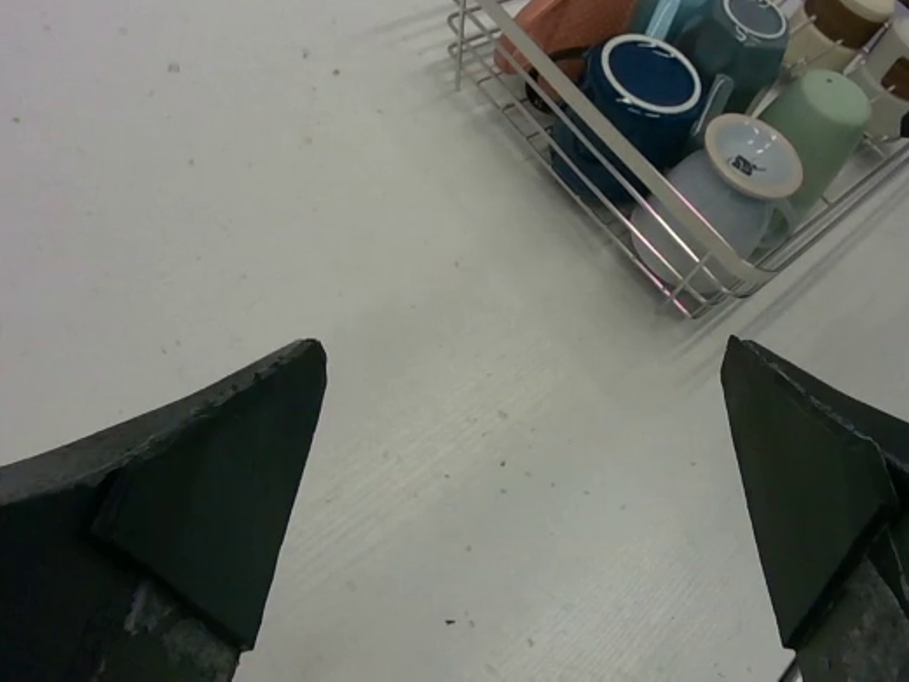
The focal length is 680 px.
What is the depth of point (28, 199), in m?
0.387
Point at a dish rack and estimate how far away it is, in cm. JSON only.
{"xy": [491, 2], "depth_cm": 43.4}
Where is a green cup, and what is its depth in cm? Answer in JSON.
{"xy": [824, 110], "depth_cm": 44.0}
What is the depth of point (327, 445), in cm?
36.8
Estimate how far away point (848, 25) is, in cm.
59.5
